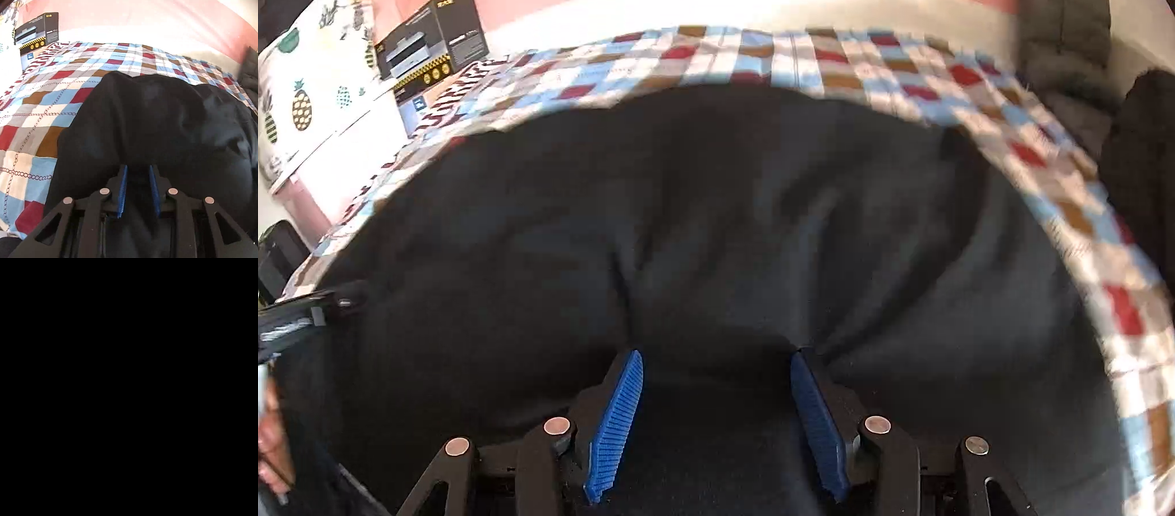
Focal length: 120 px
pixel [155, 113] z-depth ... 0.173 m
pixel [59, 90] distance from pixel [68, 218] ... 0.339 m
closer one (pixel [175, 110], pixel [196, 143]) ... pixel [196, 143]
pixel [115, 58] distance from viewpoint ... 0.513 m
